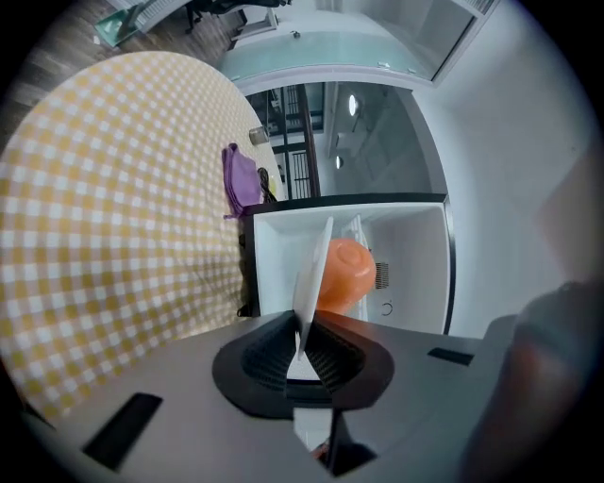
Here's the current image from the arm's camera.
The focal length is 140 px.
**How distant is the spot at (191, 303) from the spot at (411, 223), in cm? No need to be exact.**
It's about 47 centimeters.

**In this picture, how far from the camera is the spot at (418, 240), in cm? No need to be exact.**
Estimated at 30 centimeters.

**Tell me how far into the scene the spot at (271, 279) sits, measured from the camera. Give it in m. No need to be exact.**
About 0.30 meters.

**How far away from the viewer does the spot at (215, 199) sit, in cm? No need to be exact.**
Looks like 20 centimeters.

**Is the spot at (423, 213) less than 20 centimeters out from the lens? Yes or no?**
No.

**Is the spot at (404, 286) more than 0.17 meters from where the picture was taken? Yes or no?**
Yes.

